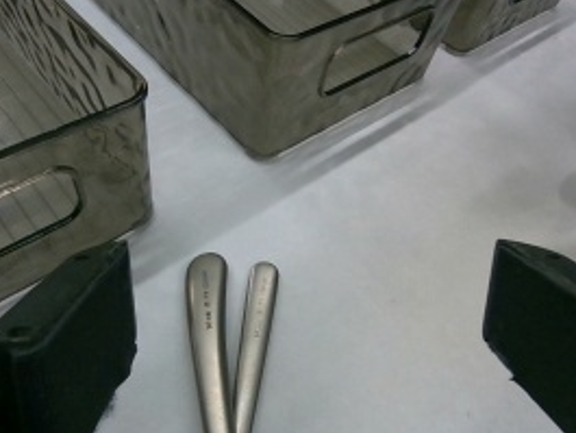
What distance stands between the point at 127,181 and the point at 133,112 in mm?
35

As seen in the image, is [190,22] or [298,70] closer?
[298,70]

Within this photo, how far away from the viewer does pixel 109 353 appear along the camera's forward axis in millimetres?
84

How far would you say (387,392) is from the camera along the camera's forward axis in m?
0.193

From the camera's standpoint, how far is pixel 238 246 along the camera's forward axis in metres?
0.224

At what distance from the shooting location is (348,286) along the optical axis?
8.69 inches

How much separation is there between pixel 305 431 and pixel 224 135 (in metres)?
0.160

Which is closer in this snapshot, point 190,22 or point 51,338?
point 51,338

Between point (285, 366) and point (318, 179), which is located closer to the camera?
point (285, 366)

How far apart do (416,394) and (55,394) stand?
16.3 centimetres

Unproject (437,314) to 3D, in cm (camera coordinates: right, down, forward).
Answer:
(6.9, 4.5, 21.9)

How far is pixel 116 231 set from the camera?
0.686 feet

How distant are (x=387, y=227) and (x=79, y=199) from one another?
148 millimetres

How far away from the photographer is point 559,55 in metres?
0.374

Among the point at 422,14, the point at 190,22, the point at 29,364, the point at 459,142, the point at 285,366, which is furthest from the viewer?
the point at 459,142

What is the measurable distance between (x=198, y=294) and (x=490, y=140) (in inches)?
8.21

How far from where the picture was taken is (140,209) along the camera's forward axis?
21.1 cm

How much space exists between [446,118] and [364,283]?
14.1 centimetres

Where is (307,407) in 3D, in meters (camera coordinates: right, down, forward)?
(0.008, 0.076, 0.185)

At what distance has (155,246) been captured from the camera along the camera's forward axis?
21.6 centimetres

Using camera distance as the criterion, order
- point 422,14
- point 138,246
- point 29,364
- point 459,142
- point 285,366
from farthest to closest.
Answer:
point 459,142 > point 422,14 > point 138,246 > point 285,366 > point 29,364

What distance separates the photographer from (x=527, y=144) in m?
0.303

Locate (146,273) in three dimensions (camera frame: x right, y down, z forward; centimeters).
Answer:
(-6.3, 2.5, 20.8)
